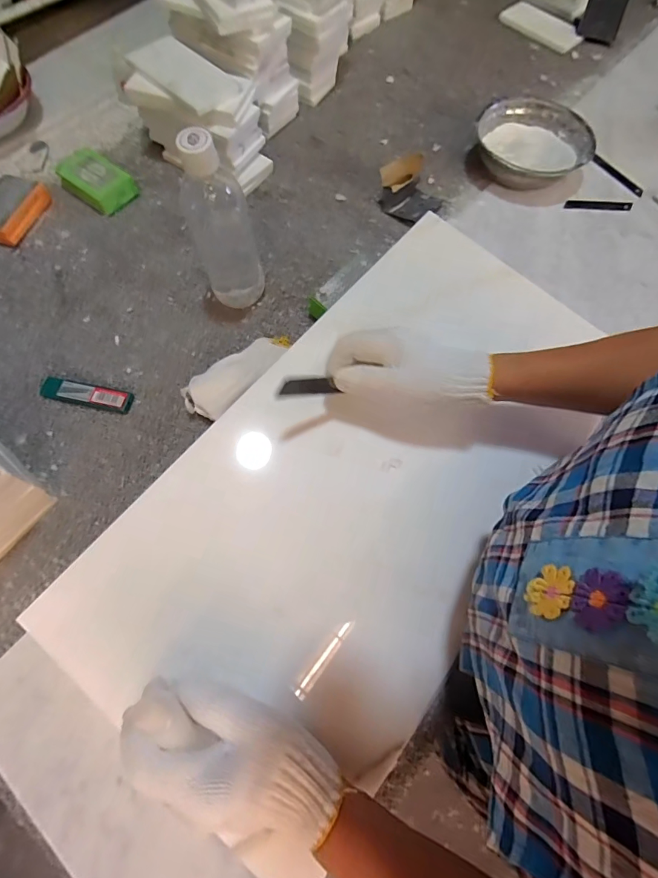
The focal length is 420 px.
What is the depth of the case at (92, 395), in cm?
47.0
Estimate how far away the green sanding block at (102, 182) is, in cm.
58.8
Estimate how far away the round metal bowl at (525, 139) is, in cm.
60.5
